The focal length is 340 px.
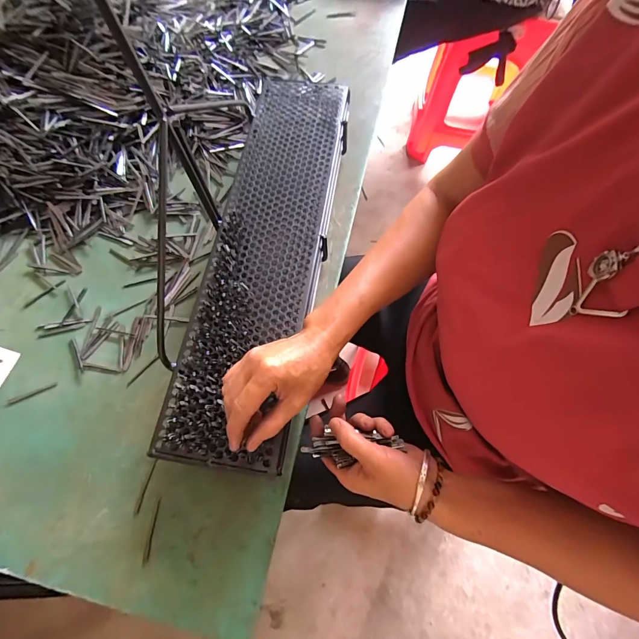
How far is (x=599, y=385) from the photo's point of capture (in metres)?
0.20

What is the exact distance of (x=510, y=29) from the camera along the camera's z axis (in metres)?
0.99

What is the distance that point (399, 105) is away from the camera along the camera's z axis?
141.5cm

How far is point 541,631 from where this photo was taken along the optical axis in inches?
33.78

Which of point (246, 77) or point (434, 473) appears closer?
point (434, 473)

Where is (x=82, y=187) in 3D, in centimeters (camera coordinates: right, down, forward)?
(-39.5, -22.1, 57.0)

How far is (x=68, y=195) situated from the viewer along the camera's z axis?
569mm

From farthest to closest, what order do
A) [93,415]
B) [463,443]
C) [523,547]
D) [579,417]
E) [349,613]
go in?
[349,613] → [93,415] → [463,443] → [523,547] → [579,417]

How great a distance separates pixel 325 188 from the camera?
0.51 meters

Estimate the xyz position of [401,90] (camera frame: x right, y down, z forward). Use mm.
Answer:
(323, -905, 1351)

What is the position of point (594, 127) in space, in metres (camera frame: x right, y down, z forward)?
(0.163, -0.114, 0.203)

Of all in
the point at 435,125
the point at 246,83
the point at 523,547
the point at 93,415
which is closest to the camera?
the point at 523,547

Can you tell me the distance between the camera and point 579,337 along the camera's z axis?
0.22 m

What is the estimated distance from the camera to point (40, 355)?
491 millimetres

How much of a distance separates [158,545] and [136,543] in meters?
0.03

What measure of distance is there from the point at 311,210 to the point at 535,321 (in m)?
0.33

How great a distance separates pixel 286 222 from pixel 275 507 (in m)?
0.37

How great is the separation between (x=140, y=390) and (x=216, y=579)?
24.8 cm

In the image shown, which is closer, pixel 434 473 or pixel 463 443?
pixel 434 473

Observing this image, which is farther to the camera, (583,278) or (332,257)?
(332,257)

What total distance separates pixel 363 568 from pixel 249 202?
944mm

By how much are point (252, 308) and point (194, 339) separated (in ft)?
0.26

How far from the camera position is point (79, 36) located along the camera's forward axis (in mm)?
568
